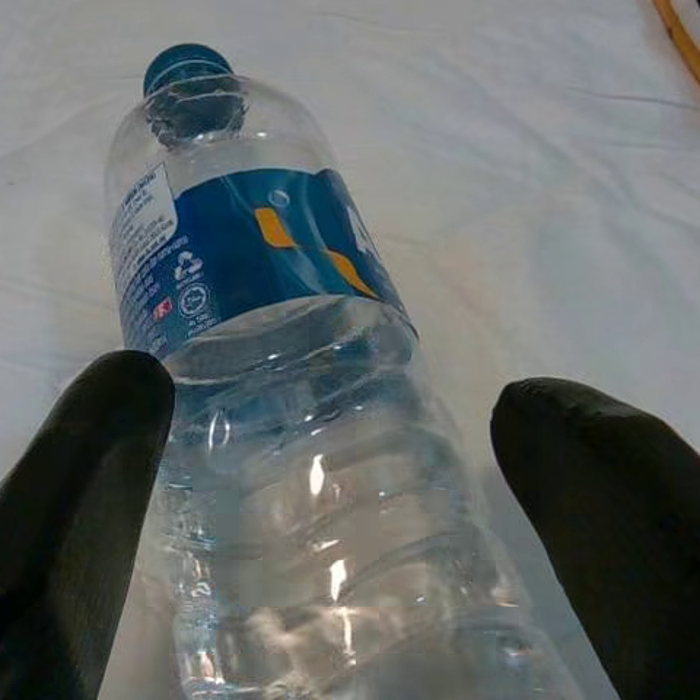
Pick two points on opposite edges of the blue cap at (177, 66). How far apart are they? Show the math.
Physical size ≈ 2.1 cm
Endpoints: (145, 75), (219, 55)
Size in the image = √((219 − 145)² + (75 − 55)²) = 77 px
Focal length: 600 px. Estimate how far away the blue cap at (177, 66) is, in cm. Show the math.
Depth = focal length × physical size / size in the image = 600 × 2.1 / 77 = 16.4 cm
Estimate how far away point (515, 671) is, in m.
0.092
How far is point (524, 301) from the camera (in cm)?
16.5
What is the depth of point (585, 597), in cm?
8.0
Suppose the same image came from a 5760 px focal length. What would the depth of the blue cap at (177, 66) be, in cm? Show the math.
Depth = focal length × physical size / size in the image = 5760 × 2.1 / 77 = 157.1 cm
